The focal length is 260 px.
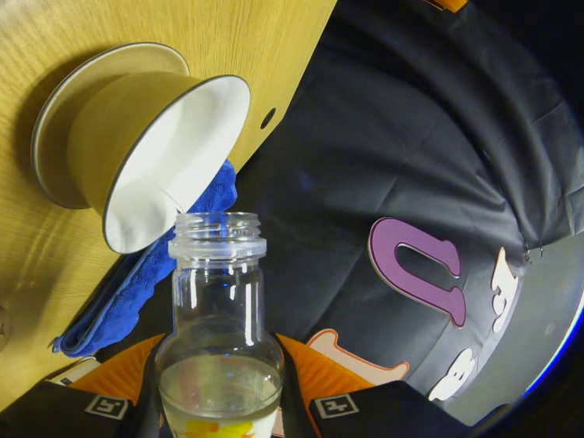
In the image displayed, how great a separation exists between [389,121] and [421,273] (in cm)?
45.4

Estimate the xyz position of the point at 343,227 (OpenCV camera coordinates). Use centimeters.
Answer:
(12.8, 2.3, 60.4)

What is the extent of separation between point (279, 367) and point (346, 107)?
0.66 m

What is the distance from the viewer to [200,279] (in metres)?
0.10

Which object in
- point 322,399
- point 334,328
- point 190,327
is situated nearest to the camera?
point 322,399

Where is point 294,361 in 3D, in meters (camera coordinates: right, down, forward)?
(0.006, 0.078, 0.105)

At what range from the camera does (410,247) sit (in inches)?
23.56

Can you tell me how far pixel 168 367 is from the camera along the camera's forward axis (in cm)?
8.5

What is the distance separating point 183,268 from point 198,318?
0.090 feet

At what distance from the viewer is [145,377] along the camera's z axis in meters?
0.07

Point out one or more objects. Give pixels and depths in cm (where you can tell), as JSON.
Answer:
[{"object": "saucer", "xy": [59, 117], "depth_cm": 5.6}, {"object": "uncapped bottle", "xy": [219, 306], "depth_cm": 9.9}, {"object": "teacup", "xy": [161, 156]}]

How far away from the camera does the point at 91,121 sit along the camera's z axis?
2.39 inches

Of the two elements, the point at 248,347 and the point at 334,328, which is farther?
the point at 334,328

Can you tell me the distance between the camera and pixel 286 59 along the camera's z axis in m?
0.36

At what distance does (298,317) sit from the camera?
0.54 metres

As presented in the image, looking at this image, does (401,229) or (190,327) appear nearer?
(190,327)

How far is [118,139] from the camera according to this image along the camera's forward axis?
0.06 metres

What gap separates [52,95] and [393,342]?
738 millimetres
